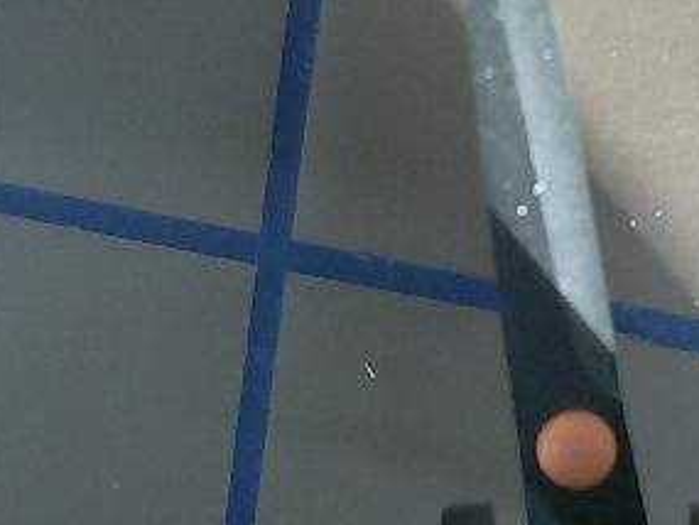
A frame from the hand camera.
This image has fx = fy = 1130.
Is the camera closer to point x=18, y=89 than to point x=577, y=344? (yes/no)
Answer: No
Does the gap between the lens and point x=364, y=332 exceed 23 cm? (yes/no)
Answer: Yes
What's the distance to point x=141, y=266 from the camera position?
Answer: 36.9 cm
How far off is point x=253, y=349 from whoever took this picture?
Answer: 36.2 cm
